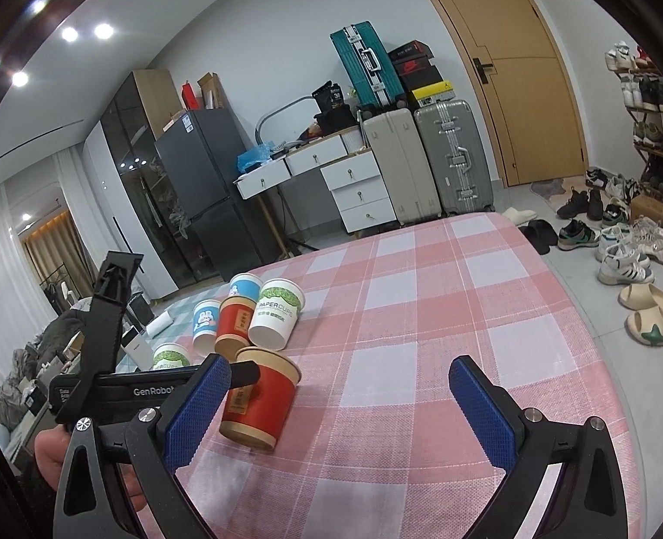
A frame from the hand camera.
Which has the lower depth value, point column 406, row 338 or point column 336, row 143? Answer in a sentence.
Comparing point column 406, row 338 and point column 336, row 143, the smaller distance from the camera belongs to point column 406, row 338.
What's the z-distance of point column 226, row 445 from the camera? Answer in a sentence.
The distance between the lens and point column 226, row 445 is 0.23 meters.
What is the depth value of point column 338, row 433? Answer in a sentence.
The range from the camera to point column 338, row 433 is 0.21 meters.
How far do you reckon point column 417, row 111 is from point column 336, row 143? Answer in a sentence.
The straight-line distance between point column 417, row 111 and point column 336, row 143 is 0.55 meters.
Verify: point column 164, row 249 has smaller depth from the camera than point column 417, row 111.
nope
